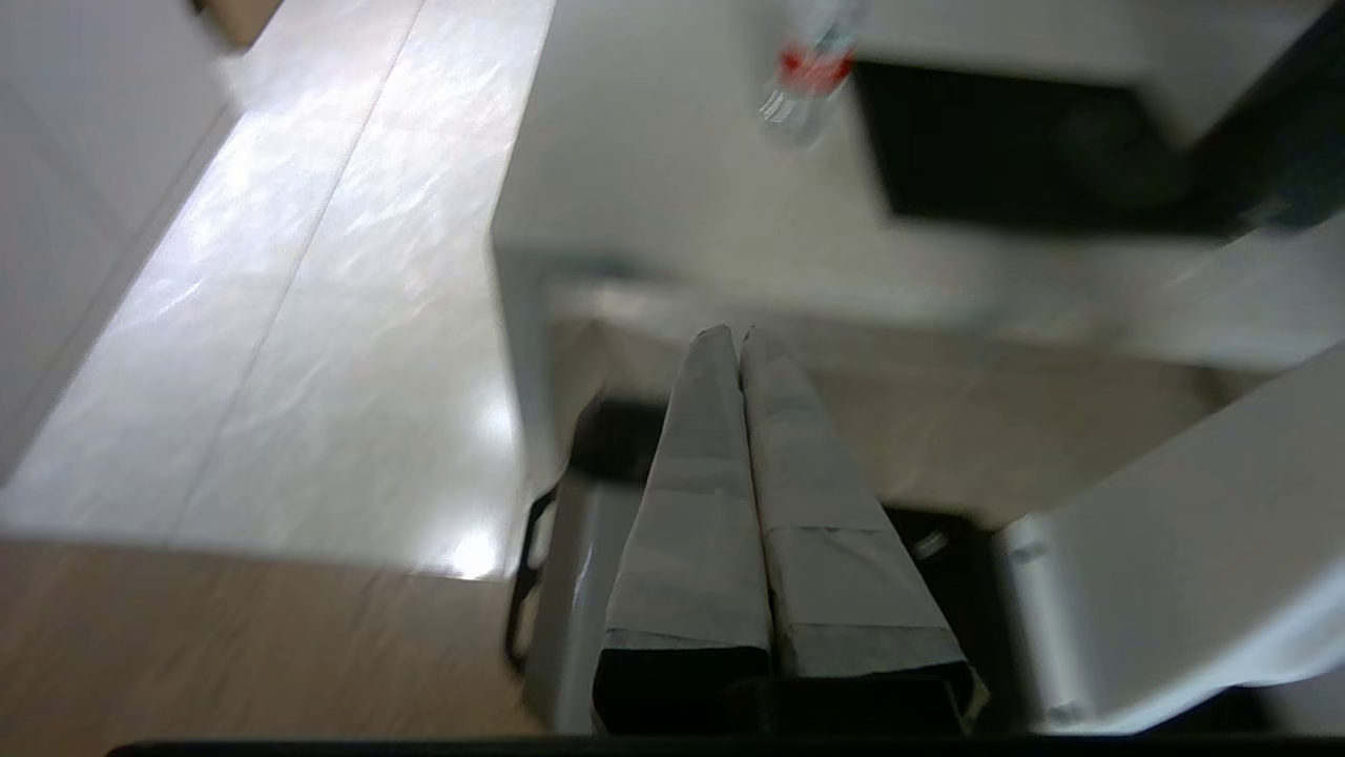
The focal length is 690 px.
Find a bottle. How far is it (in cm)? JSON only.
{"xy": [814, 61], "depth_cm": 59.9}
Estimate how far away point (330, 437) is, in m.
1.36
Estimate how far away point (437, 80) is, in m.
2.00
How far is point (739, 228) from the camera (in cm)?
60.8
